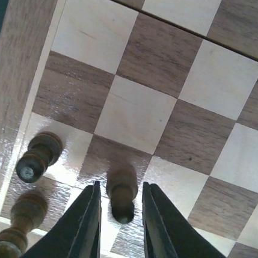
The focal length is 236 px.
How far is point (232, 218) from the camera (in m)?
0.122
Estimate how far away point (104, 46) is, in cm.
10.3
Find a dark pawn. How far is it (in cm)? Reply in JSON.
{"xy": [122, 193], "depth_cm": 10.0}
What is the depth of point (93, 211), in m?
0.067
